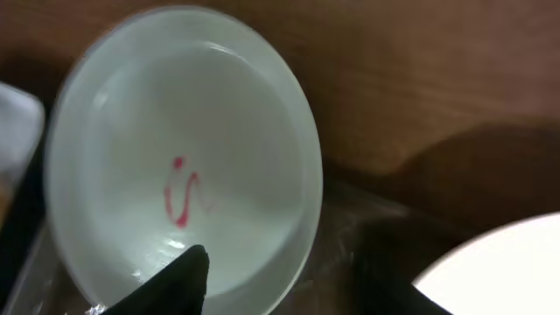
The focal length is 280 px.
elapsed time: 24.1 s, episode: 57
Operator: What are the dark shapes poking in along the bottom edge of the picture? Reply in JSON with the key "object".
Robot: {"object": "gripper fingers"}
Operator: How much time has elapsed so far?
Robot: The elapsed time is 24.1 seconds.
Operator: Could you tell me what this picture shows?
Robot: A pale dish with a red squiggle on it sits on a dark brown surface, with dark gripper tips at the bottom edge and part of another white object at the lower right.
Operator: Could you tell me how far apart the point at (478,106) and the green plate at (175,131) really are? (in cm) Answer in JSON.
Robot: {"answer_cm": 17.5}
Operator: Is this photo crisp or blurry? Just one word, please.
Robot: Blurry
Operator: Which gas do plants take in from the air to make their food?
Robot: Carbon dioxide
Operator: Please report the distance between the lens and the green plate at (175,131). (in cm) Answer in JSON.
Robot: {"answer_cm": 18.1}
